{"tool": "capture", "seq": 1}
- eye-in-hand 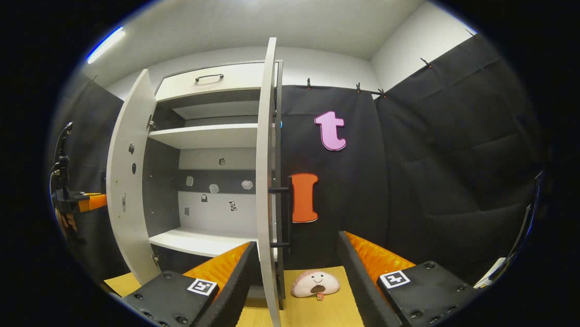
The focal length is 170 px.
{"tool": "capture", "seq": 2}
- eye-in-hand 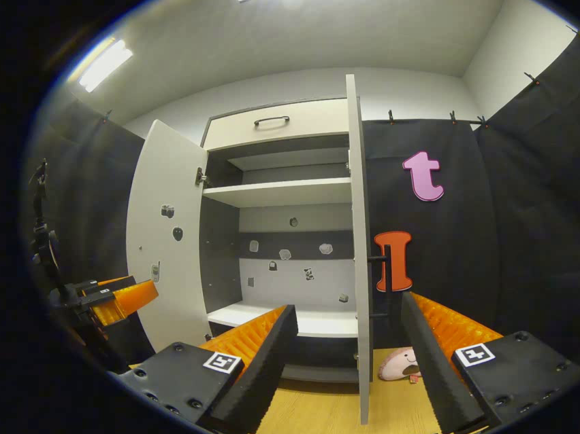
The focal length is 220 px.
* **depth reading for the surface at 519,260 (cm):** 52.0
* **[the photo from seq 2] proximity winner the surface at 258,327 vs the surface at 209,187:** surface at 258,327
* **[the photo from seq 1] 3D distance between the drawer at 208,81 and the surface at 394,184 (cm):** 110.8
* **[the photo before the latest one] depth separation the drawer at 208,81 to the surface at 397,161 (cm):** 38.7
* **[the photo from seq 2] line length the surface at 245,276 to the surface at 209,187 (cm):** 41.9
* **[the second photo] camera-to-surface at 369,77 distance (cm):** 162.7
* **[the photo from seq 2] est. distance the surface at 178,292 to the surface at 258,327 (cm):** 52.0
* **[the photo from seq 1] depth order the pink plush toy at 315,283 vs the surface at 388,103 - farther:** surface at 388,103
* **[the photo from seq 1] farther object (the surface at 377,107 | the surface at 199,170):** surface at 377,107
